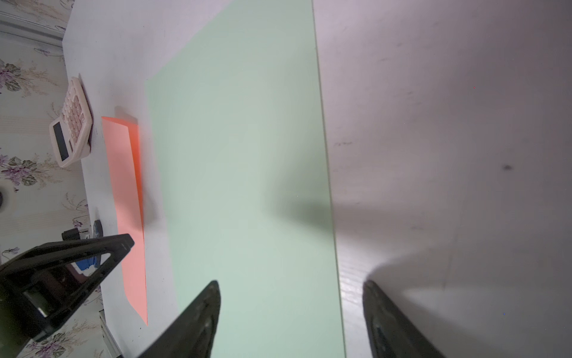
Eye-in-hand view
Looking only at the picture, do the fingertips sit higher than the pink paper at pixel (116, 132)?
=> no
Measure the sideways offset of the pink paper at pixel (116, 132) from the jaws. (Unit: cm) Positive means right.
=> -24.9
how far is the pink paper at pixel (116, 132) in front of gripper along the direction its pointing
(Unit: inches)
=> 8.7
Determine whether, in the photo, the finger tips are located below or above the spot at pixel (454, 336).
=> above
